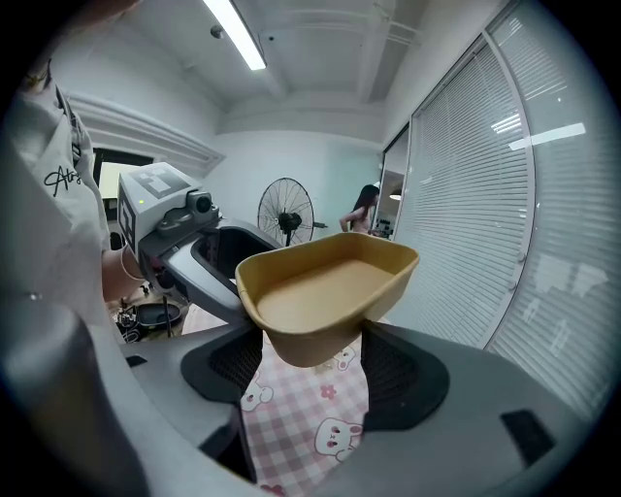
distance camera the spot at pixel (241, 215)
Around 8.0 ft.
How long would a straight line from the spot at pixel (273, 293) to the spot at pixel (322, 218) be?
Looks like 7.2 ft.
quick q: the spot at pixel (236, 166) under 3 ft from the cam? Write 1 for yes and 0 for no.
0
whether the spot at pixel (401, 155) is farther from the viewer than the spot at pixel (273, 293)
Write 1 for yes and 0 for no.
1
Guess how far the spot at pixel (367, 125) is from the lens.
It's roughly 6.3 ft from the lens.
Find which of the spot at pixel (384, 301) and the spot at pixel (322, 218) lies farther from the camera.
The spot at pixel (322, 218) is farther.
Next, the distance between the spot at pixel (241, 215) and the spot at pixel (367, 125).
Estimated: 8.7 ft.
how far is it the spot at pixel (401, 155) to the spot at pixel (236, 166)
About 8.7 ft, straight-line.
